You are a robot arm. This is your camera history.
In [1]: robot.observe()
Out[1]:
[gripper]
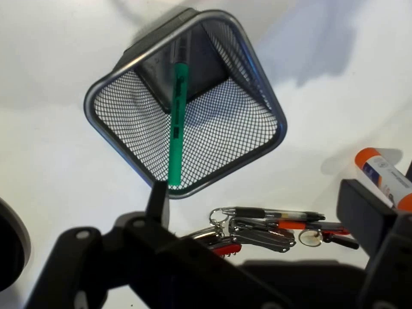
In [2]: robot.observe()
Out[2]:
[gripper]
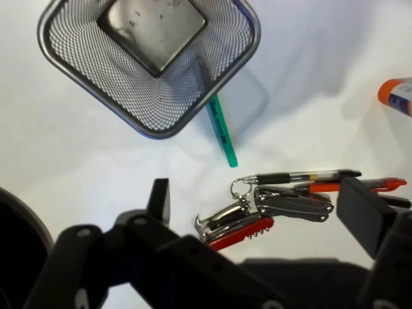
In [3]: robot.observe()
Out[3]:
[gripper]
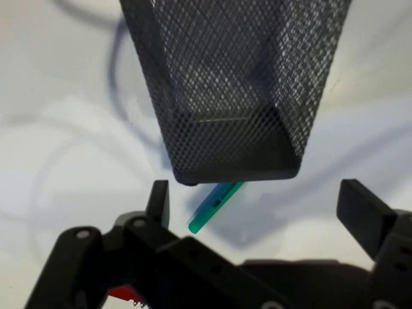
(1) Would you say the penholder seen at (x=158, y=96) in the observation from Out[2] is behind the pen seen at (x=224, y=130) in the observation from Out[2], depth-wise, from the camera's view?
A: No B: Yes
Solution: A
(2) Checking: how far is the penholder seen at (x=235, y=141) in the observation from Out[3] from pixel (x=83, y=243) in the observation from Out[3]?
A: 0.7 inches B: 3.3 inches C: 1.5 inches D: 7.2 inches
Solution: B
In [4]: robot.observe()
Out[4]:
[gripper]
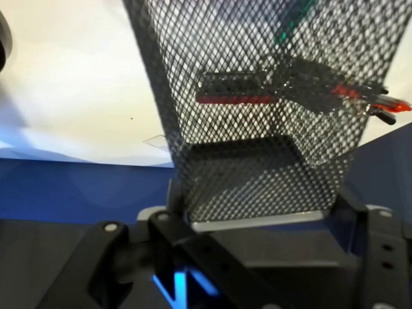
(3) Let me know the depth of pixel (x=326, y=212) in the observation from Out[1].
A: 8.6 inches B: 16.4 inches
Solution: B
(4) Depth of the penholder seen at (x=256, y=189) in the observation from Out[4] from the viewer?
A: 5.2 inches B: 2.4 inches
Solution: A
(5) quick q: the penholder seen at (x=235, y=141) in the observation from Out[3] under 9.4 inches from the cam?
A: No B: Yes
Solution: B
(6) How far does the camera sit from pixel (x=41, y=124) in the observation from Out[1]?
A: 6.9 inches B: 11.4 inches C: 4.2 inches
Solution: B
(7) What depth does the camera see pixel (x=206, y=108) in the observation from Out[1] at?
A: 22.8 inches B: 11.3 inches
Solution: B
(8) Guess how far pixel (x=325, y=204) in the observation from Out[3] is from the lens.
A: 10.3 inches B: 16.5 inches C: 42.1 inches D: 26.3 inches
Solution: A
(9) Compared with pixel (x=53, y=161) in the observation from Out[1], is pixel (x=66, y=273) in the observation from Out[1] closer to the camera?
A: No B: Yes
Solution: B
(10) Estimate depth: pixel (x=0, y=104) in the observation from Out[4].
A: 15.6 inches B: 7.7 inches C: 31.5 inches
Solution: A
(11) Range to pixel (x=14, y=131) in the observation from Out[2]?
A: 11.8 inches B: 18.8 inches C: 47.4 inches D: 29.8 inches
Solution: A
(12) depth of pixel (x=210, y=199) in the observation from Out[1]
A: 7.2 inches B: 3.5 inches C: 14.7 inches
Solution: C
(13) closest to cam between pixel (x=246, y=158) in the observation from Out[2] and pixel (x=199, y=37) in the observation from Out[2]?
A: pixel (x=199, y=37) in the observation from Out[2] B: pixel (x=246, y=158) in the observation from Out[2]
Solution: A
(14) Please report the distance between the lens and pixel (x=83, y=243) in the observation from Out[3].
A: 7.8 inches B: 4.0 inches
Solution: B
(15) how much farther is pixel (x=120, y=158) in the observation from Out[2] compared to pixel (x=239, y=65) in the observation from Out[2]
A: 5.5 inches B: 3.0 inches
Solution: A
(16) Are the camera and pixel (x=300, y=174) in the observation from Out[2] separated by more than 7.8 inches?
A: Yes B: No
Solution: A
